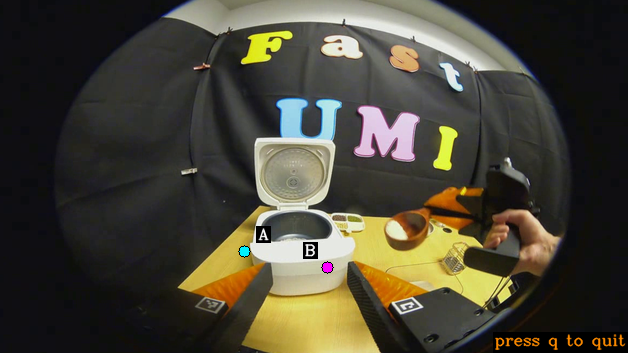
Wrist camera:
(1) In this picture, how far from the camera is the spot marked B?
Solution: approximately 31.0 cm
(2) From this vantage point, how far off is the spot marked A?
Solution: approximately 52.2 cm
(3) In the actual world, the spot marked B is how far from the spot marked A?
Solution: approximately 35.3 cm
